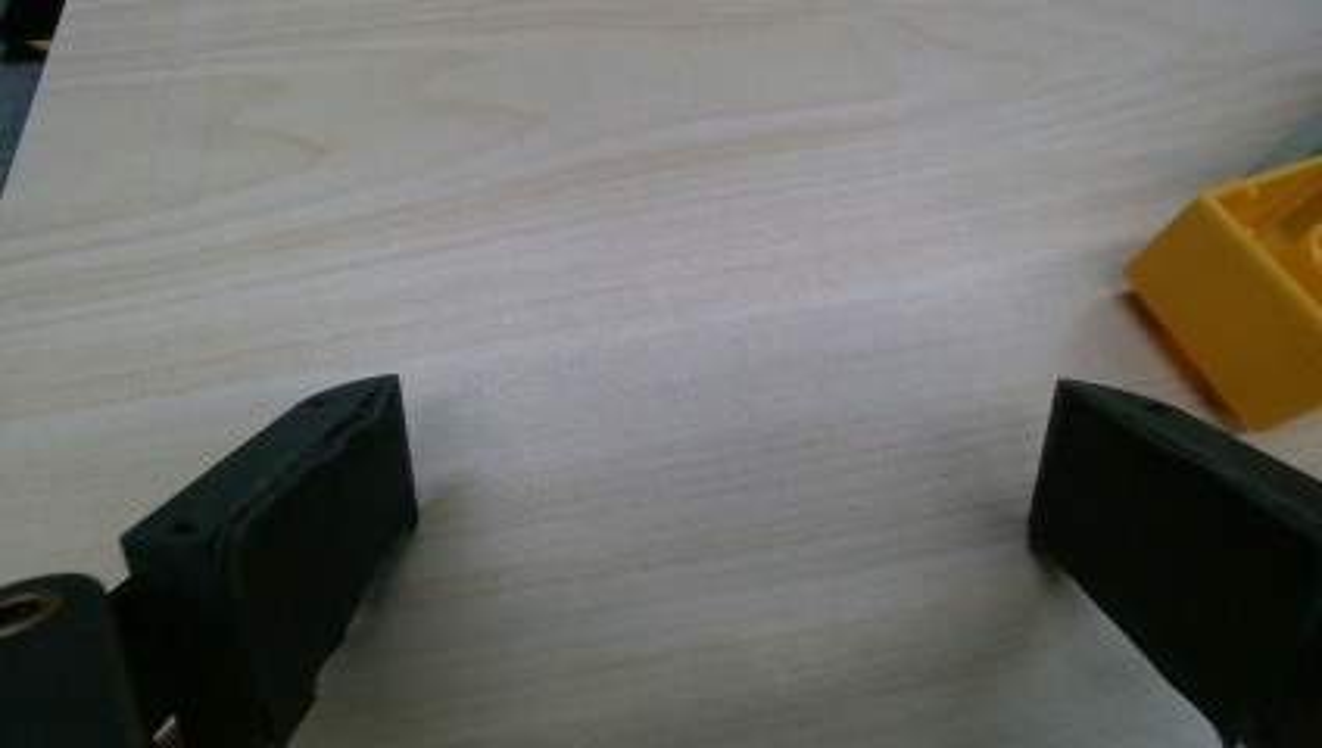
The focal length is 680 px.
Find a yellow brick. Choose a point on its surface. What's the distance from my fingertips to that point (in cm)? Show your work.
Where the fingertips would meet: pixel (718, 419), depth ≈ 11.4 cm
Yellow brick: pixel (1239, 288), depth ≈ 9.5 cm
Ahead = object depth − fingertip depth = 9.5 − 11.4 = -1.9 cm
Right of the fingertips ≈ 7.2 cm
Down from the fingertips ≈ -2.0 cm
Total distance = √(ahead² + right² + down²) = √((-1.9)² + 7.2² + (-2.0)²) = 7.7 cm
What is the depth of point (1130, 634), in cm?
7.4
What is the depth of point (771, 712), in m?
0.087
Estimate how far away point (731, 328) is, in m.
0.113
